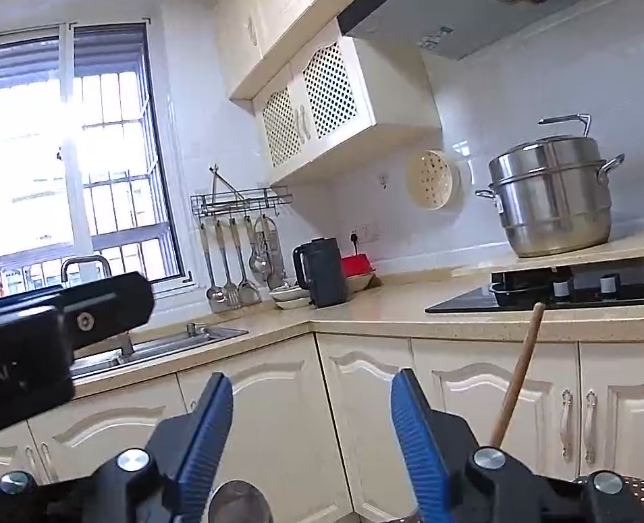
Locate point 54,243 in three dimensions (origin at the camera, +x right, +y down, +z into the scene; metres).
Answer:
(-1.103, -0.081, 1.469)

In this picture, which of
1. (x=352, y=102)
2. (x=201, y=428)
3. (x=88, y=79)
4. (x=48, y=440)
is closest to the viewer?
(x=201, y=428)

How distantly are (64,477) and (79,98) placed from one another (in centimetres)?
157.1

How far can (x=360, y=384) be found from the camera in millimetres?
1094

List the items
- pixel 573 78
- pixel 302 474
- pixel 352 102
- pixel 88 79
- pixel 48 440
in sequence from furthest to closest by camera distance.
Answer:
1. pixel 88 79
2. pixel 352 102
3. pixel 302 474
4. pixel 573 78
5. pixel 48 440

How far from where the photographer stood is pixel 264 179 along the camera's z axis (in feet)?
6.097

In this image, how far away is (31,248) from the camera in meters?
1.414

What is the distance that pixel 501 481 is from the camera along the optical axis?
2.76 inches

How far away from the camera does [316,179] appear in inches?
73.16

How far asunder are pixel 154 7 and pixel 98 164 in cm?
85.7

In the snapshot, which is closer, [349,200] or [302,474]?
[302,474]

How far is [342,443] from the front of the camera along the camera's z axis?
123.2 centimetres

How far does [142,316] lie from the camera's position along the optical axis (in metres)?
0.131

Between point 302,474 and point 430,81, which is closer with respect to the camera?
point 302,474

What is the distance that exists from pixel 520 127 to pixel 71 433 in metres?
1.527

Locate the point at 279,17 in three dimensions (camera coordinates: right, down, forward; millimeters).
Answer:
(-152, -899, 1340)

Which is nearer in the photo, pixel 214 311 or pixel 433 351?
pixel 433 351

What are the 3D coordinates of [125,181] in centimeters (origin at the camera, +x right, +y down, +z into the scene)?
(-87.0, -36.0, 168.6)

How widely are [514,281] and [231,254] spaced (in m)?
1.187

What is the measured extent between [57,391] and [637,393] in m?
0.700

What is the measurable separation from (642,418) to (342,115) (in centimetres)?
122.5

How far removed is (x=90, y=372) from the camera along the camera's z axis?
3.338 ft

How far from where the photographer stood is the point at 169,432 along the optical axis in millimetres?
91
